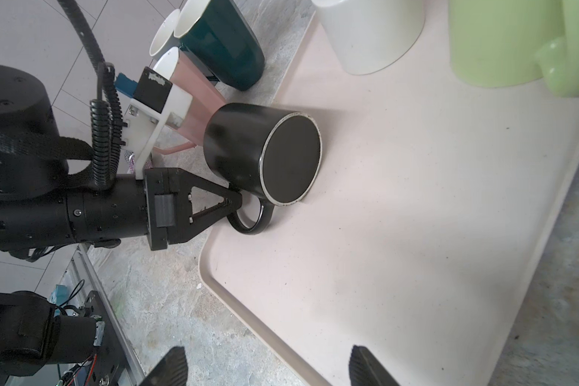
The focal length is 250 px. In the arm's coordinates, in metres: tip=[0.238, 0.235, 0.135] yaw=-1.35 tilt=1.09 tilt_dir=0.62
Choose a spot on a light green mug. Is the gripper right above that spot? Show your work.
Light green mug: pixel (528, 26)
Where the gripper would land: (362, 360)
Offset right in the picture ≈ 0.141 m
Offset up in the picture ≈ 0.161 m
Picture right, in the arm's axes = (cos(yaw), sin(yaw)) = (cos(-1.35), sin(-1.35)) = (0.219, -0.976)
Picture up, in the arm's axes = (-sin(yaw), cos(yaw)) = (0.976, 0.219)
Move = offset right × picture right + offset up × picture up = 0.141 × (0.219, -0.976) + 0.161 × (0.976, 0.219) = (0.188, -0.102) m
New position = tip + move = (0.238, 0.235) + (0.188, -0.102) = (0.426, 0.133) m
Length of the move = √(0.188² + (-0.102)²) = 0.214 m
Lined up (within 0.02 m)? 0.214 ≥ 0.02, so no
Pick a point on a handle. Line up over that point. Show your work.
Handle: pixel (560, 60)
Where the gripper would land: (362, 360)
Offset right in the picture ≈ 0.154 m
Offset up in the picture ≈ 0.150 m
Picture right, in the arm's axes = (cos(yaw), sin(yaw)) = (cos(-1.35), sin(-1.35)) = (0.219, -0.976)
Picture up, in the arm's axes = (-sin(yaw), cos(yaw)) = (0.976, 0.219)
Move = offset right × picture right + offset up × picture up = 0.154 × (0.219, -0.976) + 0.150 × (0.976, 0.219) = (0.180, -0.117) m
New position = tip + move = (0.238, 0.235) + (0.180, -0.117) = (0.418, 0.118) m
Length of the move = √(0.180² + (-0.117)²) = 0.215 m
Already lined up (within 0.02 m)? 0.215 ≥ 0.02, so no
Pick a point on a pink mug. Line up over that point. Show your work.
Pink mug: pixel (176, 67)
Where the gripper would land: (362, 360)
Offset right in the picture ≈ -0.124 m
Offset up in the picture ≈ 0.281 m
Picture right, in the arm's axes = (cos(yaw), sin(yaw)) = (cos(-1.35), sin(-1.35)) = (0.219, -0.976)
Picture up, in the arm's axes = (-sin(yaw), cos(yaw)) = (0.976, 0.219)
Move = offset right × picture right + offset up × picture up = -0.124 × (0.219, -0.976) + 0.281 × (0.976, 0.219) = (0.247, 0.183) m
New position = tip + move = (0.238, 0.235) + (0.247, 0.183) = (0.485, 0.418) m
Length of the move = √(0.247² + 0.183²) = 0.307 m
Already lined up (within 0.02 m)? 0.307 ≥ 0.02, so no
